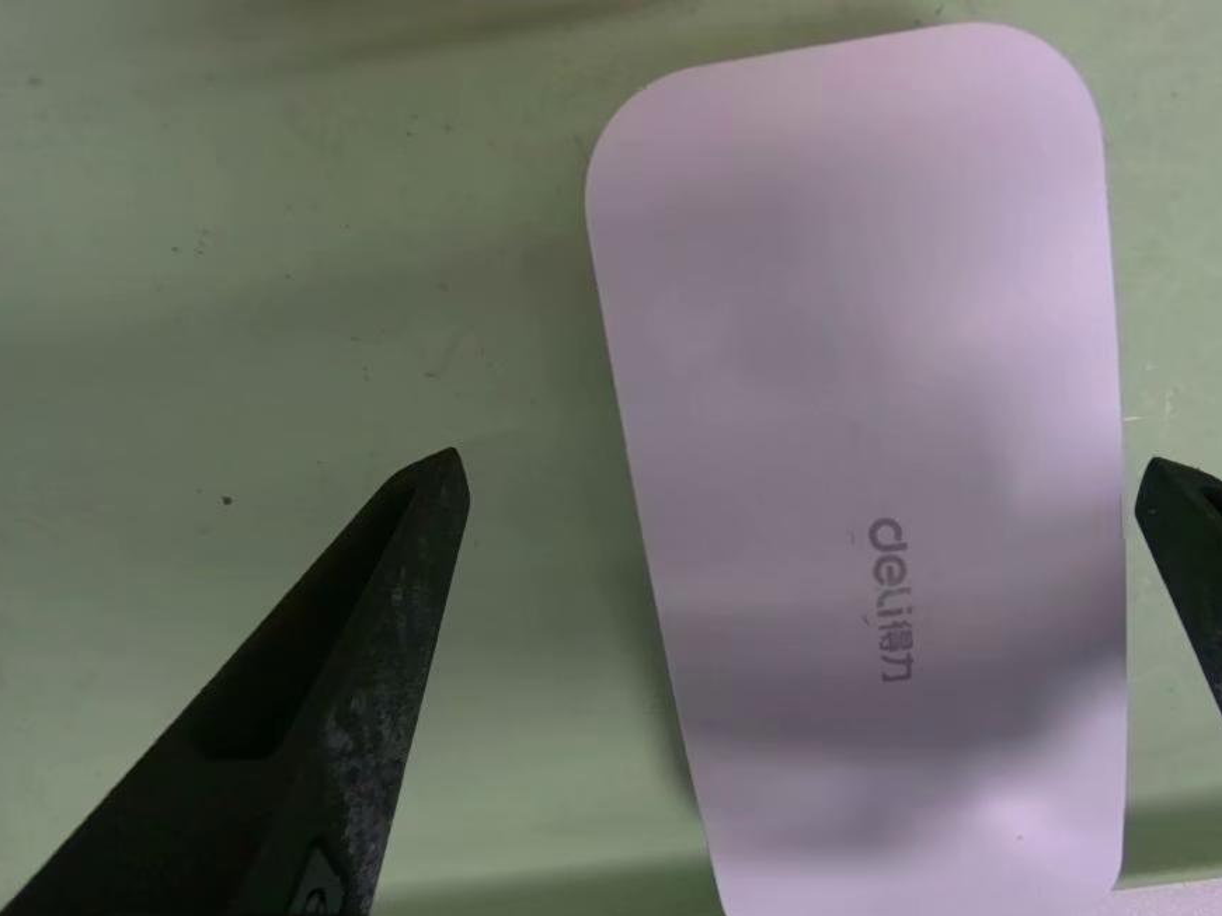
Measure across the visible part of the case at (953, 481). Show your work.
Actual size: about 6.0 cm
Opposite edges: (642, 535), (1122, 453)
Size in pixels = sqrt((1122 - 642)^2 + (535 - 453)^2) = 487 px
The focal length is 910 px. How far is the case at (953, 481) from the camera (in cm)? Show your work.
Depth = focal length * actual size / size in pixels = 910 * 6.0 / 487 = 11.2 cm
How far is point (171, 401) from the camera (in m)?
0.142
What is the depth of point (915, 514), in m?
0.112
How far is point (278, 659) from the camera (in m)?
0.084
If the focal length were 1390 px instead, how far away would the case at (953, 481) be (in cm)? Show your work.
Depth = focal length * actual size / size in pixels = 1390 * 6.0 / 487 = 17.1 cm
